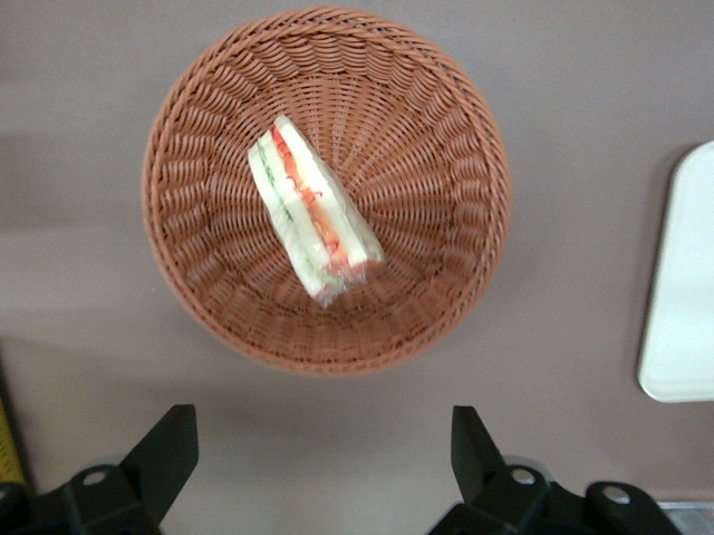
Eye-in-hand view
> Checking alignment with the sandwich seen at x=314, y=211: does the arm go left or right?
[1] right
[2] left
[2] left
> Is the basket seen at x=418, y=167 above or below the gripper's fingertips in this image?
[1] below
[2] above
[2] above
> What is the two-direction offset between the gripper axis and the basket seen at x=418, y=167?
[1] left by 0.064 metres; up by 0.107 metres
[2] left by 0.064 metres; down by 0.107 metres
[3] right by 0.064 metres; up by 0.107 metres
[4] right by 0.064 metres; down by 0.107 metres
[3] right by 0.064 metres; up by 0.107 metres
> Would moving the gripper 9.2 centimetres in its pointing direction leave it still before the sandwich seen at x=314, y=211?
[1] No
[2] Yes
[2] Yes
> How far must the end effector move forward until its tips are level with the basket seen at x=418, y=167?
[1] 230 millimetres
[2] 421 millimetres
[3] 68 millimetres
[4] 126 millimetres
[1] 230 millimetres
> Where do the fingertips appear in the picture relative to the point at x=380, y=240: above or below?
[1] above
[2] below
[2] below
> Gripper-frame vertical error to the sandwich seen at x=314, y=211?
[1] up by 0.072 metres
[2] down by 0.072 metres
[1] up by 0.072 metres
